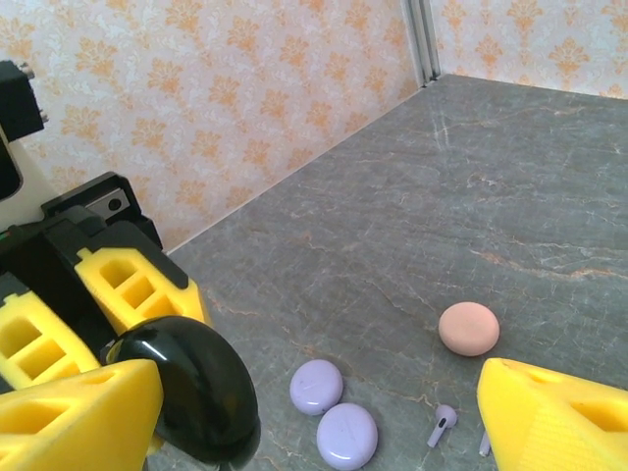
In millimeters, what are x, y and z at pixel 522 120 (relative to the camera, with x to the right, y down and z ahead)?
(293, -161, 545)

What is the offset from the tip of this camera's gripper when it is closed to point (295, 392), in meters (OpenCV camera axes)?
(-0.020, 0.107, 0.248)

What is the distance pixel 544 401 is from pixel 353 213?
1.524 feet

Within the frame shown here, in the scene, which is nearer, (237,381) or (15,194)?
(237,381)

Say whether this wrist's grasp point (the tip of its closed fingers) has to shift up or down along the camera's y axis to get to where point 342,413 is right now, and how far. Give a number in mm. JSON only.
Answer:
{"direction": "down", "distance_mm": 112}

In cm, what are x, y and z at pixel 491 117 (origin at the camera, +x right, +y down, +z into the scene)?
(26.4, -17.5, 58.0)

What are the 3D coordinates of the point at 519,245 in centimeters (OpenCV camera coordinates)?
(20.6, 1.4, 39.0)

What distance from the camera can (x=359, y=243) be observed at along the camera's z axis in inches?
18.88

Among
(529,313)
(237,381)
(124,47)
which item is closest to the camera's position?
(237,381)

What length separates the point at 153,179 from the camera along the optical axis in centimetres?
65.1

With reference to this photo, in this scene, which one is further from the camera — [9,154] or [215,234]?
[215,234]

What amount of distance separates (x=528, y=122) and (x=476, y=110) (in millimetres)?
95

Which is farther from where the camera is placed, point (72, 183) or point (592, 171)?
point (72, 183)

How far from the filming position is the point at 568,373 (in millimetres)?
289

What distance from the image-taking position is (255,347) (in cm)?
41.9

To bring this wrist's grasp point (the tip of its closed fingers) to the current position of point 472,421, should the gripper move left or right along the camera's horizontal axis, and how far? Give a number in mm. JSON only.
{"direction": "right", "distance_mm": 117}

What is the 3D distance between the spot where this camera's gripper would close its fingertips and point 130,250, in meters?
0.089

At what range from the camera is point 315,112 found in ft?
2.432

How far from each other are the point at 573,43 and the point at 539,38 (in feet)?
0.176

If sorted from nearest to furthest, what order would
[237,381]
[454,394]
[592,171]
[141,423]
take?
[141,423]
[237,381]
[454,394]
[592,171]

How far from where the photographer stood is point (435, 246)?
431 millimetres

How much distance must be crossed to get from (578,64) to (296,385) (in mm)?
584

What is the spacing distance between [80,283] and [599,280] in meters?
0.386

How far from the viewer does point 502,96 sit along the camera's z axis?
61.2 cm

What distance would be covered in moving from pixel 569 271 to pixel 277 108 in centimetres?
53.6

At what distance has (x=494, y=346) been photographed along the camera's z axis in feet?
1.064

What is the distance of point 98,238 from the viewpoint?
0.462ft
